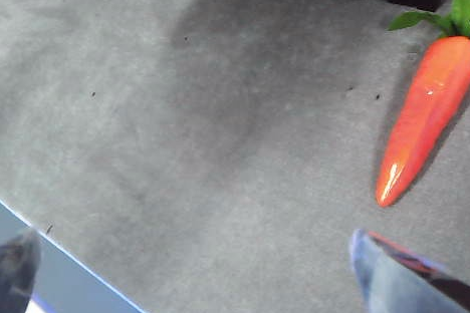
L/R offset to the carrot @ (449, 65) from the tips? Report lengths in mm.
Right by 184 millimetres.

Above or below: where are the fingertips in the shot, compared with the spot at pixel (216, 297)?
Above.

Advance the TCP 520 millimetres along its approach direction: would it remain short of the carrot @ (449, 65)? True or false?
False.

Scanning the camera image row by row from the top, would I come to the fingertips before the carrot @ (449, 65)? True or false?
False.

